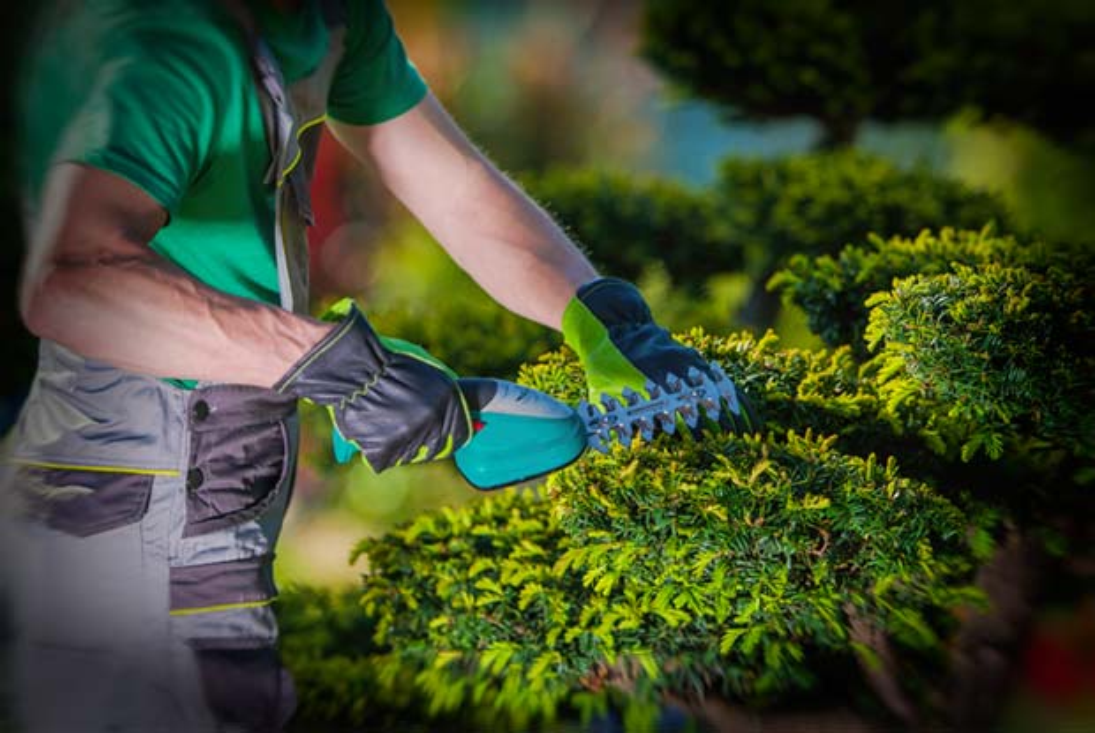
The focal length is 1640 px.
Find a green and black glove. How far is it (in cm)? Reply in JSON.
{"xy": [382, 394], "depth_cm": 136.0}
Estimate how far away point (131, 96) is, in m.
1.297
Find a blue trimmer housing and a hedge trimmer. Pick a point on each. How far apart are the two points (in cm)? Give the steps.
Blue trimmer housing: at (509, 435), depth ≈ 143.0 cm
Hedge trimmer: at (567, 428), depth ≈ 144.9 cm
Difference in the image plane ≈ 5.1 cm
Depth difference = 144.9 - 143.0 = 1.9 cm
Distance = √(difference in the image plane² + depth difference²) = √(5.1² + 1.9²) = 5.4 cm
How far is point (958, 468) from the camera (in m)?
1.621
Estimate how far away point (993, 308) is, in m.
1.541
